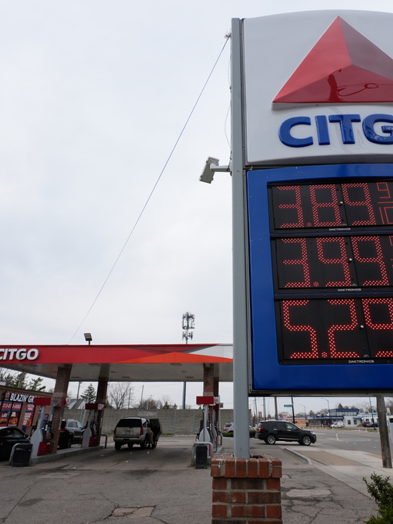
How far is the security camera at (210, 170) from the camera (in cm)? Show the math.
Edges: (214, 157), (205, 182)
Actual span ≈ 25.0 cm
Span in the image = sqrt((214 - 205)^2 + (182 - 157)^2) = 27 px
Focal length ≈ 350 px
Depth = focal length * actual span / span in the image = 350 * 25.0 / 27 = 324.1 cm
